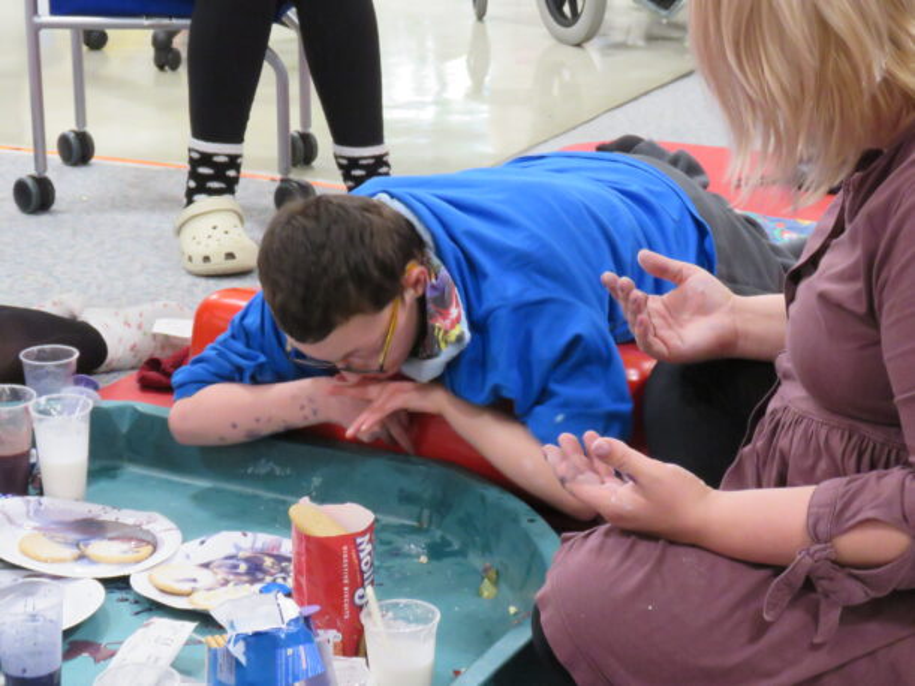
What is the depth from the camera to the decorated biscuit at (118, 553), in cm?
327.5
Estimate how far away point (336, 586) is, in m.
3.062
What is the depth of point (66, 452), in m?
3.354
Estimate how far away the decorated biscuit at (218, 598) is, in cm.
318.5
